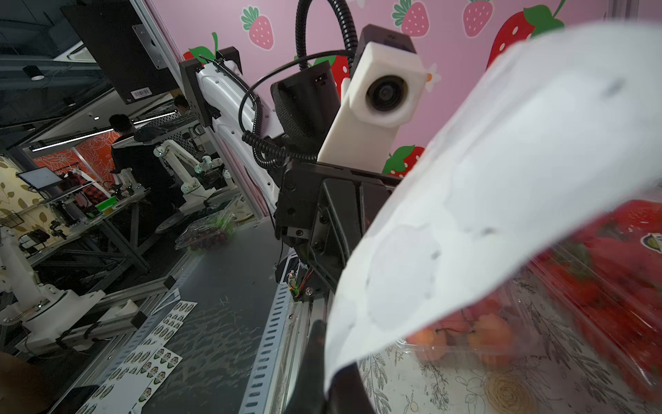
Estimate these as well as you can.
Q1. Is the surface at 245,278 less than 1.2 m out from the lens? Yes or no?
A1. Yes.

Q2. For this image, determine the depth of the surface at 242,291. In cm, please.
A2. 52.2

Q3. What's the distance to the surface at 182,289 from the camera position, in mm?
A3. 628

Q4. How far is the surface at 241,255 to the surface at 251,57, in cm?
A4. 49.5

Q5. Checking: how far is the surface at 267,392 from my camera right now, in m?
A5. 0.318

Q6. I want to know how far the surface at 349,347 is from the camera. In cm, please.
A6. 7.3

